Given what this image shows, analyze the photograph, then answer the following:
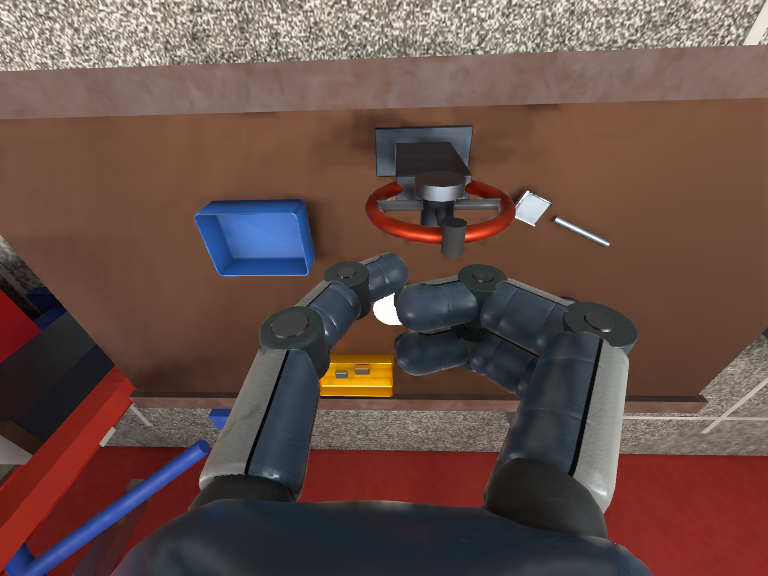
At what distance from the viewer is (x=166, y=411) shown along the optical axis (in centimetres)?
263.9

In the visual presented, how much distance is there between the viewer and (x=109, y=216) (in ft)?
1.94

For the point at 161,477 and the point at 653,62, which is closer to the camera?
the point at 653,62

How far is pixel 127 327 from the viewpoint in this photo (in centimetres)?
78.2

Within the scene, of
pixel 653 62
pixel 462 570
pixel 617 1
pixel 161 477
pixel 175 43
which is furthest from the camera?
pixel 161 477

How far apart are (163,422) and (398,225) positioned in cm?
345.0

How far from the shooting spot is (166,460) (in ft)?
9.66

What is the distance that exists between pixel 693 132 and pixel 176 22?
151.6 centimetres

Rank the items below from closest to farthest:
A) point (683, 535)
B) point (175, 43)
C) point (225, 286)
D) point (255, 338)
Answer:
point (225, 286)
point (255, 338)
point (175, 43)
point (683, 535)

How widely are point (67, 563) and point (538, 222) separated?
13.077 ft

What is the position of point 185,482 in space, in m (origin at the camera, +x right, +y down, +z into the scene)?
(-1.827, 1.791, 2.785)

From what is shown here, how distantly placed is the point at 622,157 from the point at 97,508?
13.742 feet

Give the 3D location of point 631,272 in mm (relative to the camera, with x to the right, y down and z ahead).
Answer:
(522, -33, 638)

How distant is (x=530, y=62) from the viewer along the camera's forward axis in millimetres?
414

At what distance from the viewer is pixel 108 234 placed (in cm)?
61.7

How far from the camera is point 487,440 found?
9.169ft

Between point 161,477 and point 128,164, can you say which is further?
point 161,477

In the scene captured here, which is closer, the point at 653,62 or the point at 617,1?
the point at 653,62

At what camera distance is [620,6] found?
1008 mm

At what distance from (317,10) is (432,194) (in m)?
1.17

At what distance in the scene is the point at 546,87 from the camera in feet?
1.41

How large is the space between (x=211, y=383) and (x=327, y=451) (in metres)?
2.43

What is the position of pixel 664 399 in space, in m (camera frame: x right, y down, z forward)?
(0.823, 0.327, 0.887)
